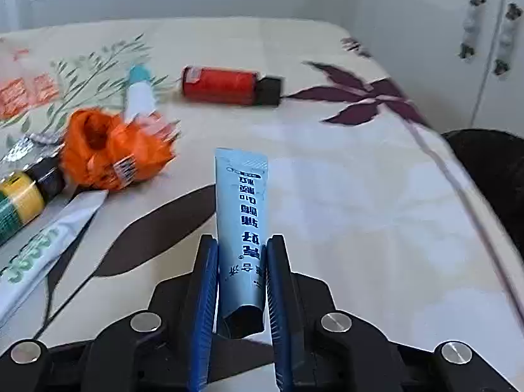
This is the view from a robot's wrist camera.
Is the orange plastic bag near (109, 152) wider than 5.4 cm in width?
no
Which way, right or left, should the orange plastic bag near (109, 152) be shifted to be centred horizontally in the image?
right
